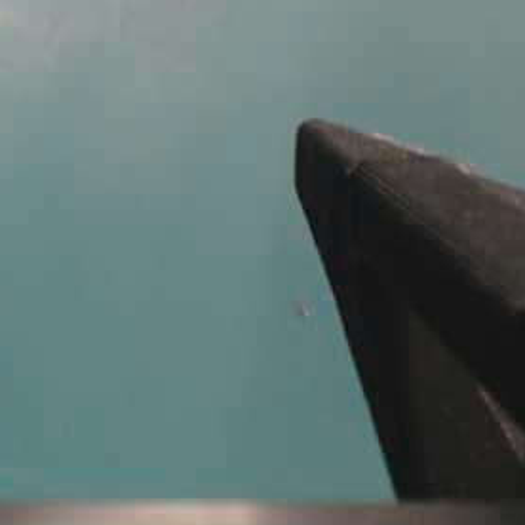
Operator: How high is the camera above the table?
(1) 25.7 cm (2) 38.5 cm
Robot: 1
